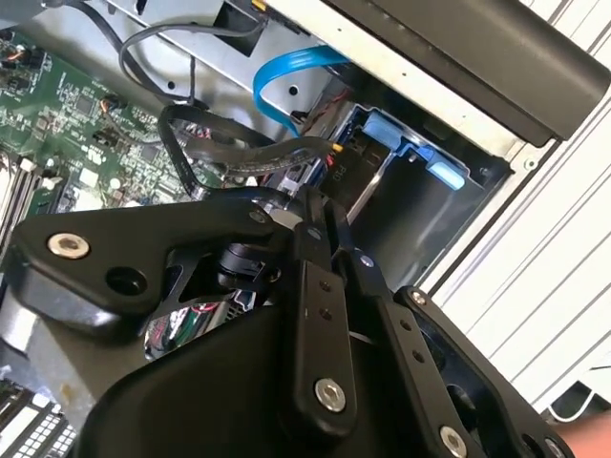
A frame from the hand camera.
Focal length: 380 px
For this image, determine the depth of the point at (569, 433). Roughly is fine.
22 inches
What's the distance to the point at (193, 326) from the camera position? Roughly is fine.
12 inches
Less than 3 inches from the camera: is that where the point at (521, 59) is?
No
